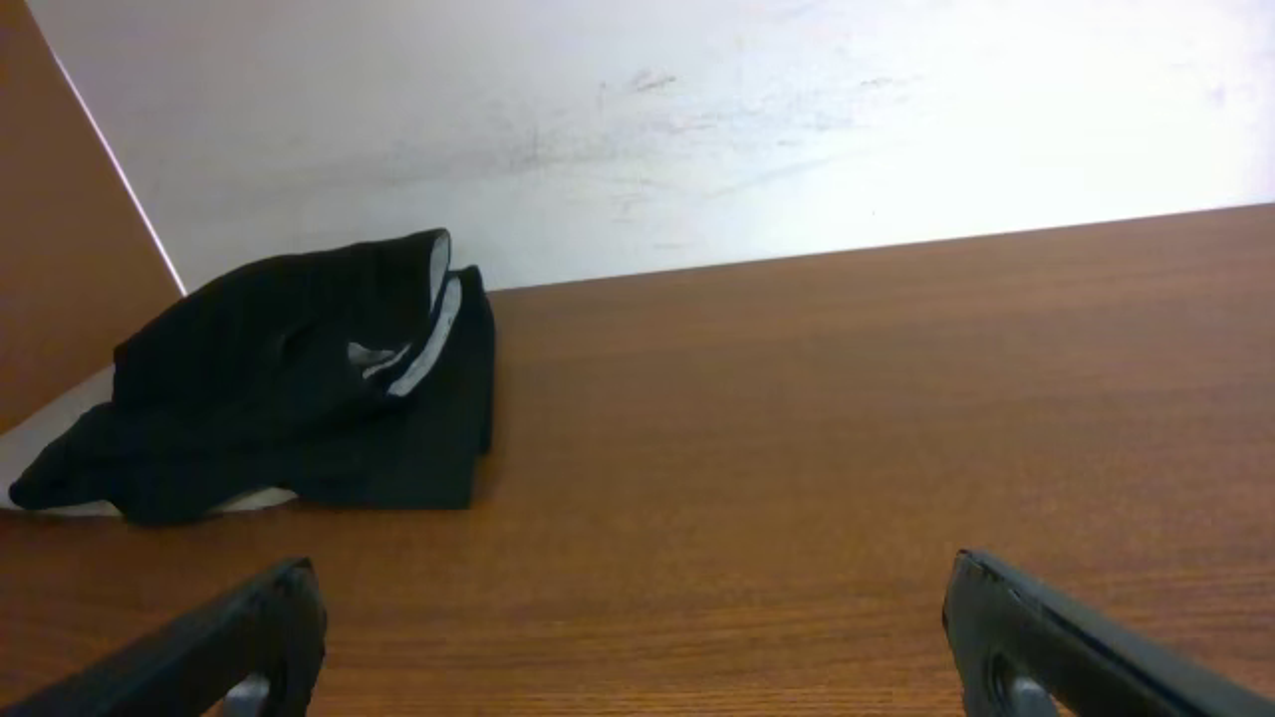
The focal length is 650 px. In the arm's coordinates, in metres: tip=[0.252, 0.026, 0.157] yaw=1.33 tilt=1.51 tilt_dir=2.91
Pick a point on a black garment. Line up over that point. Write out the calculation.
Black garment: pixel (299, 379)
Going straight down, the gripper lands: below the picture
Error right in the picture: about -0.227 m
Error up in the picture: about 0.275 m
Picture right, in the arm's axes = (cos(yaw), sin(yaw)) = (cos(1.33), sin(1.33)) = (0.238, 0.971)
Picture up, in the arm's axes = (-sin(yaw), cos(yaw)) = (-0.971, 0.238)
Move = error right * picture right + error up * picture up = -0.227 * (0.238, 0.971) + 0.275 * (-0.971, 0.238) = (-0.321, -0.155) m
Target = tip + move = (0.252, 0.026) + (-0.321, -0.155) = (-0.069, -0.129) m
Distance to move = sqrt((-0.321)^2 + (-0.155)^2) = 0.356 m
Lined up to begin with (within 0.02 m)? 0.356 >= 0.02, so no
